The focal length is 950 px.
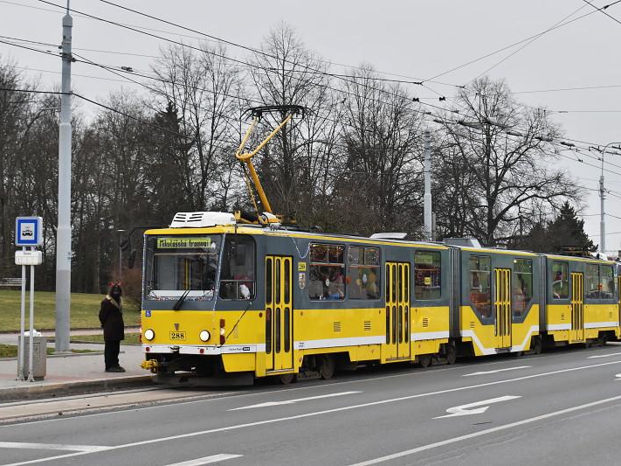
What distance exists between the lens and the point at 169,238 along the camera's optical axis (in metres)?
17.4

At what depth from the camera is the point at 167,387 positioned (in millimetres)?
17552

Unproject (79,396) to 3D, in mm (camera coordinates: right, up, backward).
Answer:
(-3843, -2722, -15873)

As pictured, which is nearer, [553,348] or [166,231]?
[166,231]

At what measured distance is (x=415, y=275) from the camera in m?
22.2

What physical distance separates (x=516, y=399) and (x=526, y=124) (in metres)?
45.4

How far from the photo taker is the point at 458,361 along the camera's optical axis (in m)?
25.8

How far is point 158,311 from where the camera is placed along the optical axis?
17101mm

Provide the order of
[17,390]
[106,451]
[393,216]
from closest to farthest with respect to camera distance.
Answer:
1. [106,451]
2. [17,390]
3. [393,216]

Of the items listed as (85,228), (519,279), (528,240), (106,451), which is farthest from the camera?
(85,228)

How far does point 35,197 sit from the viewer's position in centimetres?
6407

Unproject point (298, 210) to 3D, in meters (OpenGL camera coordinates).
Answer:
(-0.44, 0.82, -34.26)

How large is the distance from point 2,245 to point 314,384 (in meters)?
47.8

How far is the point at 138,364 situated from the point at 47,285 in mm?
52551

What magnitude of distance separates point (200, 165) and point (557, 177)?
72.7ft

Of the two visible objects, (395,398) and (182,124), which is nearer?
(395,398)

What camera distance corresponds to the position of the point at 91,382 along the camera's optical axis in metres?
16.7

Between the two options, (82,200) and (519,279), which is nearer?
(519,279)

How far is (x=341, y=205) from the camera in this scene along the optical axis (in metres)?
34.5

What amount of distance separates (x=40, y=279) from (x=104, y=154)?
1432cm

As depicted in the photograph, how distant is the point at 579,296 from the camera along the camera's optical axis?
1223 inches

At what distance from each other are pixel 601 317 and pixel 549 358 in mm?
6817

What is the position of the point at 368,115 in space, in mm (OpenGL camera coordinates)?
(3233, 6563, -53180)
